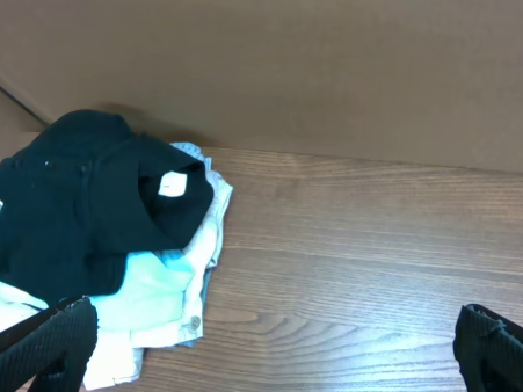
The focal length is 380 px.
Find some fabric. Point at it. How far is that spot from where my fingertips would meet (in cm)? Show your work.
Where the fingertips would meet: at (274, 317), depth ≈ 9.5 cm
Fabric: at (74, 207), depth ≈ 37.3 cm
Forward = object depth - fingertip depth = 37.3 - 9.5 = 27.8 cm
Right of the fingertips ≈ -20.2 cm
Down from the fingertips ≈ -1.1 cm
Distance = sqrt(forward^2 + right^2 + down^2) = sqrt(27.8^2 + (-20.2)^2 + (-1.1)^2) = 34.4 cm
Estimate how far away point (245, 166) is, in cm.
61.3
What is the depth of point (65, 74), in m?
0.486
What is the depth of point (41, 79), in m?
0.502
